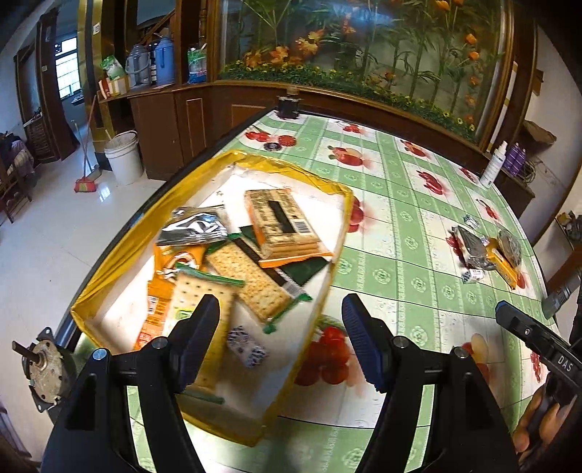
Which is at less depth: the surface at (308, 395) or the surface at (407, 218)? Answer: The surface at (308, 395)
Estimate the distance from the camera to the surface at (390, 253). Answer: 259 mm
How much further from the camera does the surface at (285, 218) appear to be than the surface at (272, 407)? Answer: 114 mm
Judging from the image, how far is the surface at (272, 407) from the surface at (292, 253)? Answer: 134 mm
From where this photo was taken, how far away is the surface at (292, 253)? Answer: 207 mm
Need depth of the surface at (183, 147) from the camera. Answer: 1344 mm
